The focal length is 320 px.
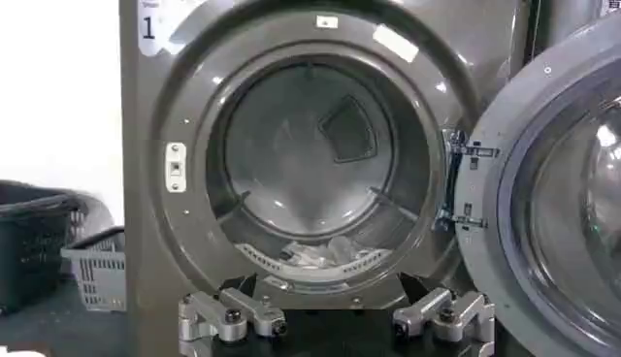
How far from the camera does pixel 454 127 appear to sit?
8.73 inches

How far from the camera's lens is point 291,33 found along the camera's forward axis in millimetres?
212

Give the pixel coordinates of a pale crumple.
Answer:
(325,253)
